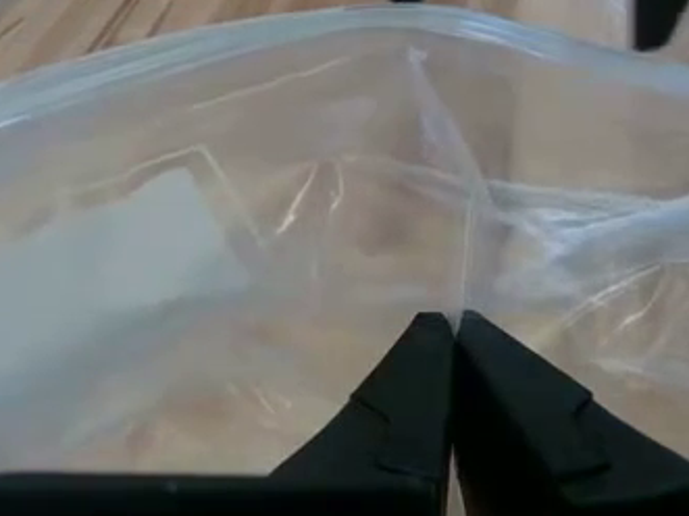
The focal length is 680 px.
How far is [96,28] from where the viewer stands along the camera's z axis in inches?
19.59

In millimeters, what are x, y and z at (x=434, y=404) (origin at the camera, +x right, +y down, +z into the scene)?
(10, 16, 72)

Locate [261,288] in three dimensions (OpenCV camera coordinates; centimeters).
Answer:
(-3.6, 1.3, 29.5)

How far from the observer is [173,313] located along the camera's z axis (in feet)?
0.969

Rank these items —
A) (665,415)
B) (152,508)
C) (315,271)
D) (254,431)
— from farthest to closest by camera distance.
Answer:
(315,271) > (254,431) > (665,415) > (152,508)

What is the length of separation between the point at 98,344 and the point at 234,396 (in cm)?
6.8

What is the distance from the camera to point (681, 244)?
0.258m

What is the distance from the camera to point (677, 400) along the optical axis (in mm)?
224

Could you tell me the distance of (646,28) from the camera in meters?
0.121

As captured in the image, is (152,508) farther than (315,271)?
No

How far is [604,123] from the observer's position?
0.310 metres

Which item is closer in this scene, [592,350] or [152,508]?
[152,508]

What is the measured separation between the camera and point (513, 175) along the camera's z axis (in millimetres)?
304

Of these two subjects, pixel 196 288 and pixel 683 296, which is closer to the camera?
pixel 683 296

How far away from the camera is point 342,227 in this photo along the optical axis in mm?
306

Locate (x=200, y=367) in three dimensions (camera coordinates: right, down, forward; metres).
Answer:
(-0.059, 0.045, 0.280)

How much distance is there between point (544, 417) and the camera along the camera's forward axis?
69 mm

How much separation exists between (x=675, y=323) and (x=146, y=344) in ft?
0.688

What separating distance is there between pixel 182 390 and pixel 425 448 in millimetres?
227

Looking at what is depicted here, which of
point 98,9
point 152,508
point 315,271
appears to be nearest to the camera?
point 152,508

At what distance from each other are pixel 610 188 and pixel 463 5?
0.171 meters

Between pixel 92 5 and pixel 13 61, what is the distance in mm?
76

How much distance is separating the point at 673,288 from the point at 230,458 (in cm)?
17.7
